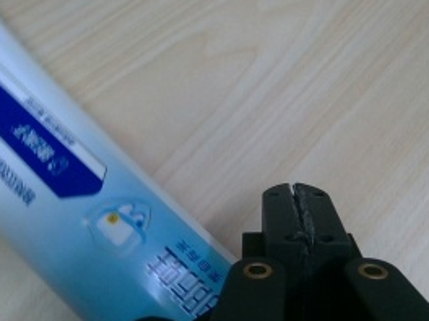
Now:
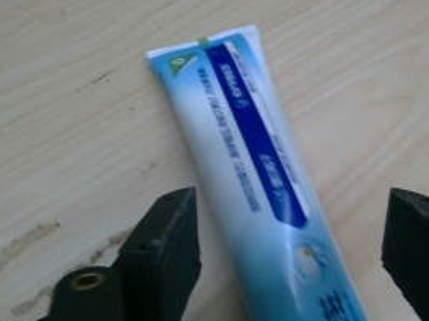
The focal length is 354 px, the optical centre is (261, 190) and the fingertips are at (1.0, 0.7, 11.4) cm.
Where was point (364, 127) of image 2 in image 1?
[197, 90]
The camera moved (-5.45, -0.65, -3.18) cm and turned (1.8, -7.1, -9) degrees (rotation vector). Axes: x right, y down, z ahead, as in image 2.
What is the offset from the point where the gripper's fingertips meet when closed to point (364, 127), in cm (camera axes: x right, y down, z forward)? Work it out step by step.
In image 1: (197, 90)
Lens distortion: small
Corrected for the turn = (197, 90) rotated by (-1.8, 7.1, 9) degrees = (257, 98)
Disparity in x = 257 - 364 = -107 px
Pixels from centre = 257 - 261 = -4 px
Depth = (focal length · move right - pixels from centre · move ahead) / disparity = (354 · (-5.45) - (-4) · (-3.18)) / (-107) = (-1929.3 - 12.72) / (-107) = -1942.02 / (-107) = 18.1 cm
Right of the camera = (x - centre x) · depth / focal length = (364 - 261) · 18.1 / 354 = 5.3 cm
Down from the camera = (y - centre y) · depth / focal length = (127 - 190) · 18.1 / 354 = -3.2 cm
Offset = (right, down, depth) - fingertips = (5.3, -3.2, 18.1) - (1.0, 0.7, 11.4) = (4.3, -3.9, 6.7) cm
Would the fingertips close on that exact spot? no
